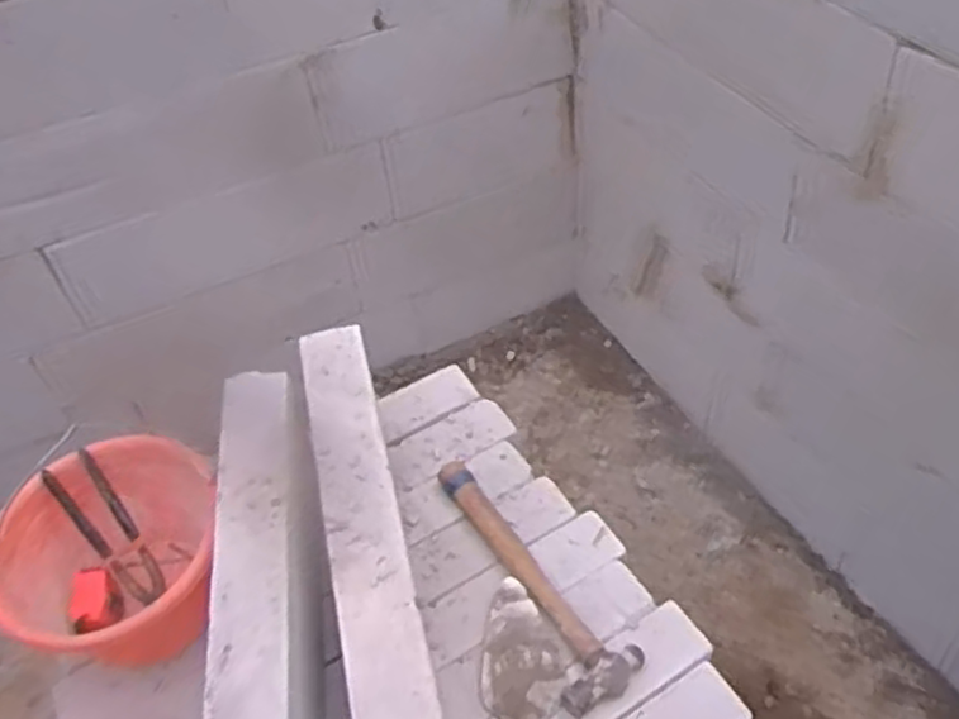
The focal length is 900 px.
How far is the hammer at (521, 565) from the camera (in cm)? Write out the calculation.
Opposite edges: (438, 479), (629, 681)
True size across the line of sight ~ 32.2 cm
Size in pixels = sqrt((629 - 438)**2 + (681 - 479)**2) = 278 px
Distance = focal length * true size / size in pixels = 900 * 32.2 / 278 = 104.2 cm
